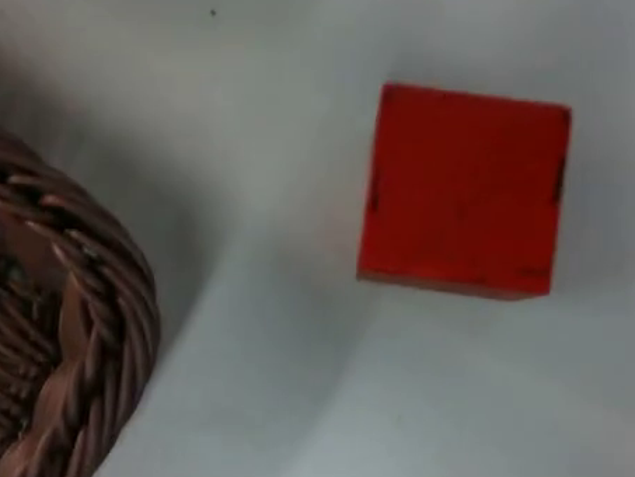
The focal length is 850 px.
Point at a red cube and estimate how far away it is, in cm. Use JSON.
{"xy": [466, 164], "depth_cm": 22.2}
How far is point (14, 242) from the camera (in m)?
0.227
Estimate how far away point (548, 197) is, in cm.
22.2
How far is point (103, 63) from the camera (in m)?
0.269
